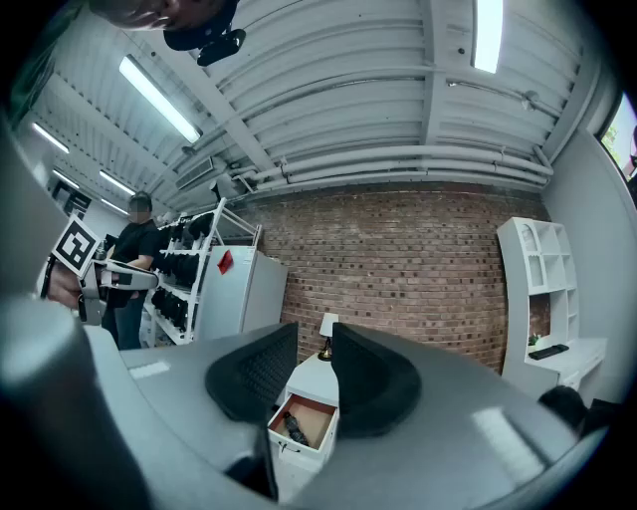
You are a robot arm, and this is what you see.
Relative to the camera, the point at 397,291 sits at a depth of 3.7 feet.
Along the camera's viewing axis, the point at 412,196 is 4.4 feet out.
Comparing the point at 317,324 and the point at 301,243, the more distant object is the point at 301,243.
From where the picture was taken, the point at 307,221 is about 5.5 feet away.
